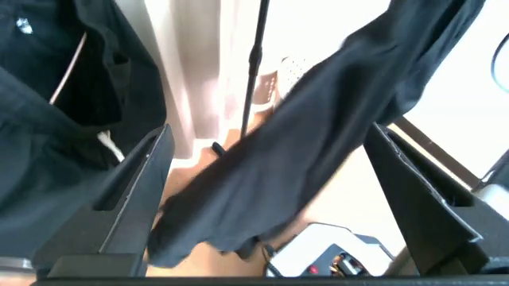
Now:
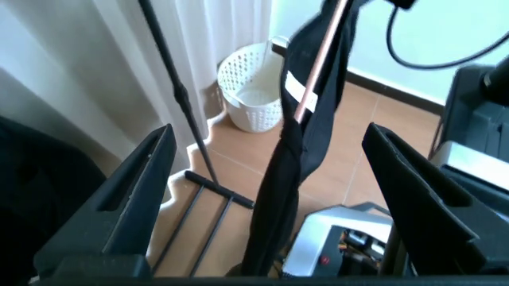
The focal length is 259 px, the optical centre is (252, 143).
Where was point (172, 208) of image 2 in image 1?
[190, 169]
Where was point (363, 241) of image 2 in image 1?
[355, 272]
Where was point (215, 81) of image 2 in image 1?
[274, 72]
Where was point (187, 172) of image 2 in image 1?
[214, 144]
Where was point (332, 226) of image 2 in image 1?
[332, 245]
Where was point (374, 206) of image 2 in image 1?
[378, 244]
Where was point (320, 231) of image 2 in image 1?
[319, 244]
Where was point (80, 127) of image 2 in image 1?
[159, 52]
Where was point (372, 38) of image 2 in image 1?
[437, 90]
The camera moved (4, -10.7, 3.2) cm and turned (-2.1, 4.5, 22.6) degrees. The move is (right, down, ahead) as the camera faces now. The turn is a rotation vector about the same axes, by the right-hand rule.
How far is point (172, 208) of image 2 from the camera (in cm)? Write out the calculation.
Match in image 1: (190, 169)
Lens distortion: small
Without the rotation = (190, 169) rotated by (2.1, -4.5, -22.6) degrees = (182, 186)
Shift in y = 186 - 208 = -22 px
Pixels from centre = 186 - 143 = 43 px
Depth = (focal length × move down - pixels from centre × move ahead) / shift = (259 × (-10.7) - 43 × 3.2) / (-22) = (-2771.3 - 137.6) / (-22) = -2908.9 / (-22) = 132.2 cm
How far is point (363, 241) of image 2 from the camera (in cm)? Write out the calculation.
Match in image 1: (355, 272)
Lens distortion: small
Without the rotation = (355, 272) rotated by (2.1, -4.5, -22.6) degrees = (369, 214)
Shift in y = 214 - 241 = -27 px
Pixels from centre = 214 - 143 = 71 px
Depth = (focal length × move down - pixels from centre × move ahead) / shift = (259 × (-10.7) - 71 × 3.2) / (-27) = (-2771.3 - 227.2) / (-27) = -2998.5 / (-27) = 111.1 cm
